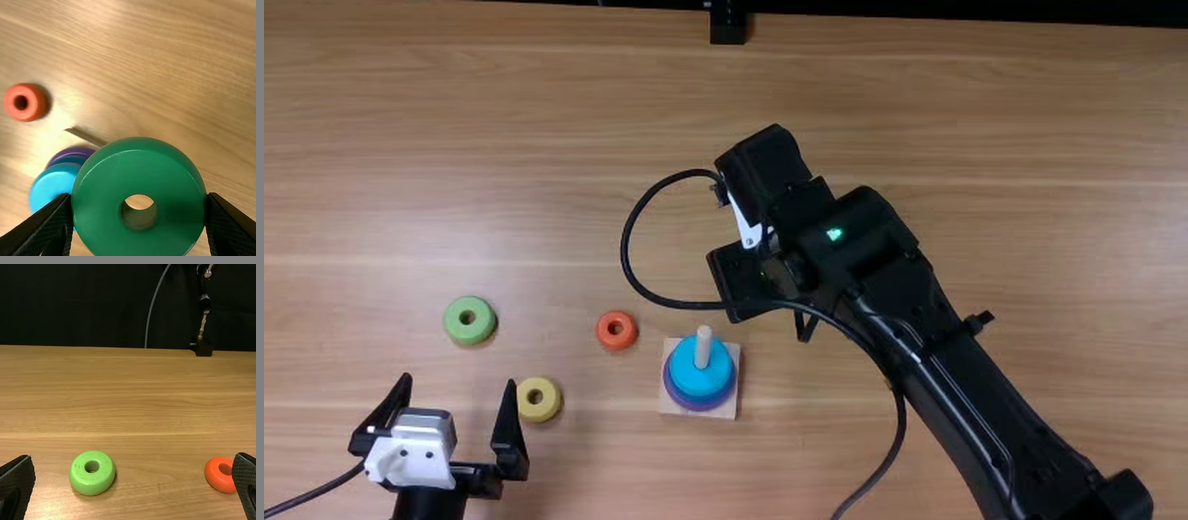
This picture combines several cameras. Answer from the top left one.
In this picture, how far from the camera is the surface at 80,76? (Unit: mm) Its depth is about 245 mm.
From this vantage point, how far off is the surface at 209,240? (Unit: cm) The camera is 8.8 cm from the surface at 209,240.
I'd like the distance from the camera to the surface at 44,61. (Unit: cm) The depth is 24.6 cm.
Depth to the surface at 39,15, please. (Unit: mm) Roughly 239 mm.
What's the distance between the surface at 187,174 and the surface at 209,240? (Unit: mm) The distance is about 34 mm.
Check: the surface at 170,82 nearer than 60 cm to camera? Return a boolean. True
